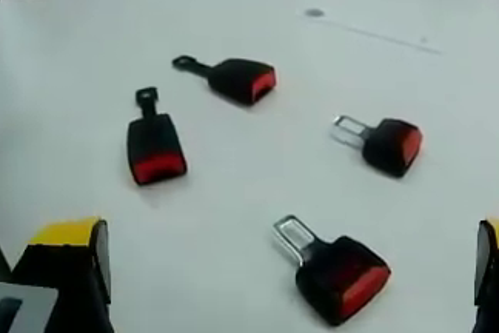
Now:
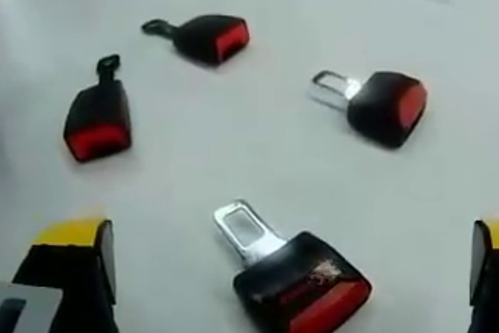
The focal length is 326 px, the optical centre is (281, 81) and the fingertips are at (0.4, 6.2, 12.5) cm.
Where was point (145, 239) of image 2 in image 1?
[213, 247]
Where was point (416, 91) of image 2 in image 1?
[415, 135]
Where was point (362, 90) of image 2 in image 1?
[374, 133]
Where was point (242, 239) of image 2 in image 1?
[296, 244]
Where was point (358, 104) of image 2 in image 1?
[371, 143]
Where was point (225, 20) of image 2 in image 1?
[256, 66]
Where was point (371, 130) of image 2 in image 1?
[381, 163]
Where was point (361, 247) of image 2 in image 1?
[382, 247]
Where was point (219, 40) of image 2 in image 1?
[254, 85]
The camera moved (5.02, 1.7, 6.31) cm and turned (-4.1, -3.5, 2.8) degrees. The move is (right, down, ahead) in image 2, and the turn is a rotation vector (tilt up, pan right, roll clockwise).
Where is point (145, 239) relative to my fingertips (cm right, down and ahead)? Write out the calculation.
In image 1: (213, 247)
Lens distortion: too large to triangulate
Estimated depth ≈ 16.6 cm
Right of the camera ≈ -8.1 cm
Down from the camera ≈ 9.4 cm
Offset = (right, down, depth) − fingertips = (-8.1, 9.4, 16.6) − (0.4, 6.2, 12.5) = (-8.5, 3.2, 4.1) cm
Between the fingers? no
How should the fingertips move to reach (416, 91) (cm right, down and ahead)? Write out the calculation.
In image 1: (415, 135)
Lens distortion: too large to triangulate
Estimated depth ≈ 21.9 cm
Right of the camera ≈ 9.7 cm
Down from the camera ≈ 0.7 cm
Offset = (right, down, depth) − fingertips = (9.7, 0.7, 21.9) − (0.4, 6.2, 12.5) = (9.3, -5.5, 9.4) cm
Between the fingers? no
